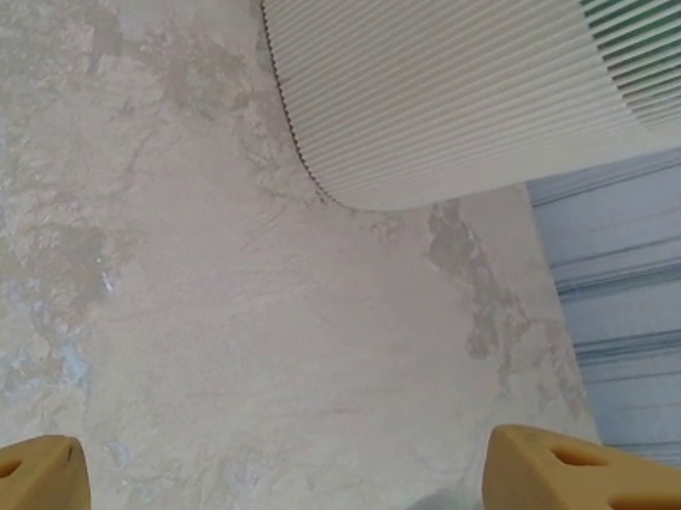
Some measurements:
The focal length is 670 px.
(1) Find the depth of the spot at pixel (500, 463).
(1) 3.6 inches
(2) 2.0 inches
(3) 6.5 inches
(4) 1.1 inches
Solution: (1)
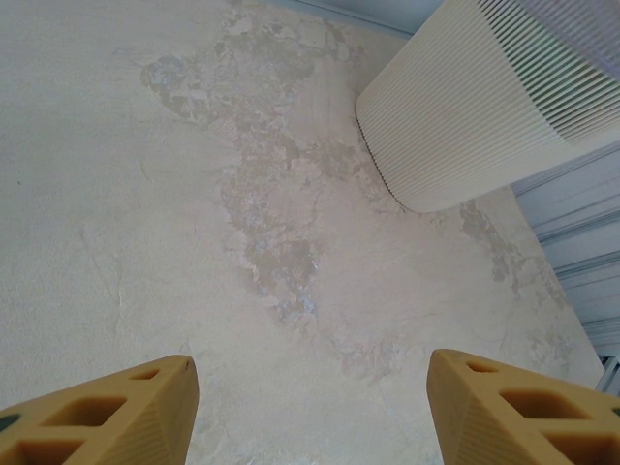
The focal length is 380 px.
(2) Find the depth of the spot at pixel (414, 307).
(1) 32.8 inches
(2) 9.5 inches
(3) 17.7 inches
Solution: (3)
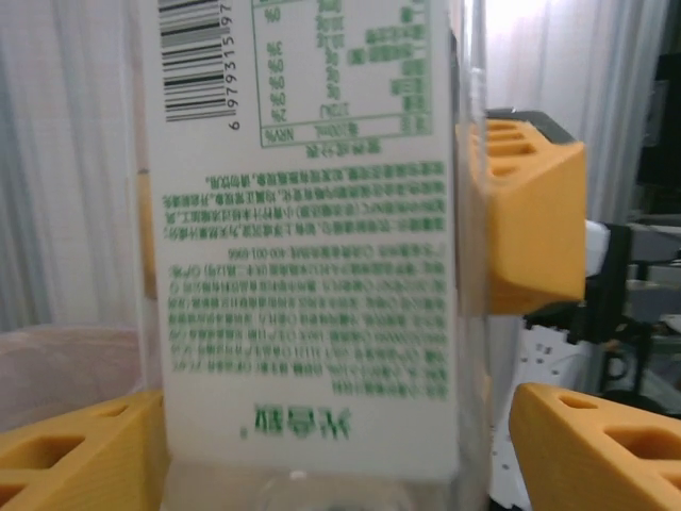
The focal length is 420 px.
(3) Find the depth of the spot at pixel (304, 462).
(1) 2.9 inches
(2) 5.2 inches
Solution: (1)
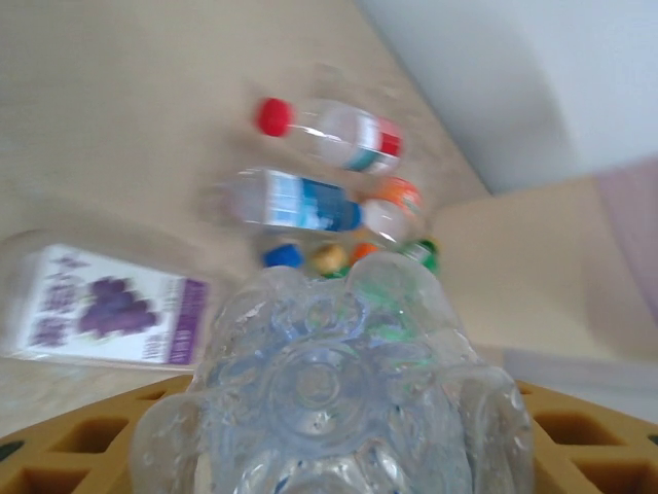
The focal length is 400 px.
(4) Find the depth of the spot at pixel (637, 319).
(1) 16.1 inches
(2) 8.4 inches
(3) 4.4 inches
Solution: (1)
